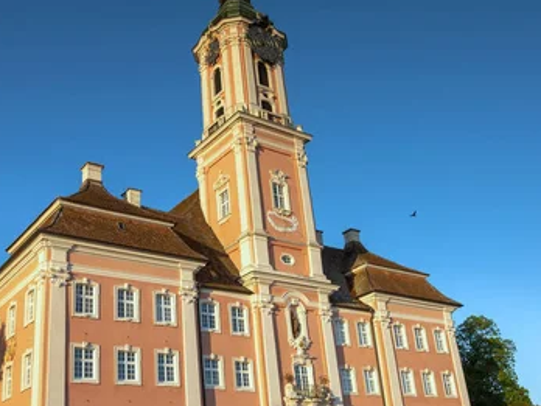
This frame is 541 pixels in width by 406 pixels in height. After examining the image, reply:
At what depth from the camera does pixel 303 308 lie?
127 feet

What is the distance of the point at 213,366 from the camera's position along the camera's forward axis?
112ft

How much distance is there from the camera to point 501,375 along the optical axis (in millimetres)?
55848

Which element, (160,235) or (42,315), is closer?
(42,315)

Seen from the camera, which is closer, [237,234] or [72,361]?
[72,361]

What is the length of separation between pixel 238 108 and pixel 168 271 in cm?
1386

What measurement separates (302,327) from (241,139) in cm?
1181

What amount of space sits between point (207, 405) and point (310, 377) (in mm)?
6830

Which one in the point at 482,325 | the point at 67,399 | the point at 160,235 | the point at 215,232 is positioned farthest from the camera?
the point at 482,325

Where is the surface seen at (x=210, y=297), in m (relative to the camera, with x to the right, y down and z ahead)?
(-3.14, 4.95, 35.62)

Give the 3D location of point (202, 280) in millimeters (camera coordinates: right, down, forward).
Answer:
(-3581, 4100, 35981)

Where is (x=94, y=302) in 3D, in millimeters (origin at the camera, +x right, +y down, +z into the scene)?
(-8031, 4524, 30830)

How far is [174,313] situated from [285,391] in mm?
7433

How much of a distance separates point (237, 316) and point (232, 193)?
834 centimetres

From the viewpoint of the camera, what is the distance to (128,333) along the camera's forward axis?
102 feet

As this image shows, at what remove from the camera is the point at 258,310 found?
121 ft

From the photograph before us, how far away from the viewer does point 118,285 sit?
31.9 meters

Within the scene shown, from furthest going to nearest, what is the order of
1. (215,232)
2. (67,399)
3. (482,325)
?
1. (482,325)
2. (215,232)
3. (67,399)

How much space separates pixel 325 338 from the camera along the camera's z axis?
39147 mm

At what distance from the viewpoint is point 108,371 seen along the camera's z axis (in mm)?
29802

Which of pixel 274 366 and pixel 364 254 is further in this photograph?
pixel 364 254

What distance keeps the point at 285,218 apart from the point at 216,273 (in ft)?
20.8

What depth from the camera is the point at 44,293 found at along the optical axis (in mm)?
29440
